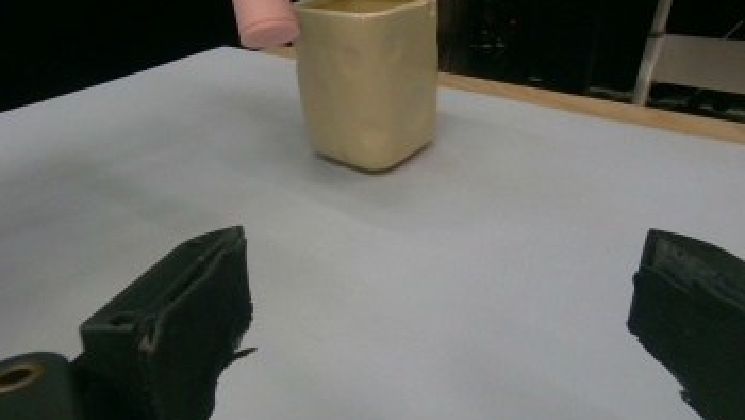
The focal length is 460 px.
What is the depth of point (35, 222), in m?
0.312
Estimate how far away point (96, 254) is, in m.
0.280
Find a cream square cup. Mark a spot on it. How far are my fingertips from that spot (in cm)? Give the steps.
Where the fingertips would meet: pixel (429, 254), depth ≈ 11.2 cm
Cream square cup: pixel (367, 41), depth ≈ 28.1 cm
Ahead = object depth − fingertip depth = 28.1 − 11.2 = 16.9 cm
Right of the fingertips ≈ -2.5 cm
Down from the fingertips ≈ -12.0 cm
Distance = √(ahead² + right² + down²) = √(16.9² + (-2.5)² + (-12.0)²) = 20.9 cm
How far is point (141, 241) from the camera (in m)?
0.289
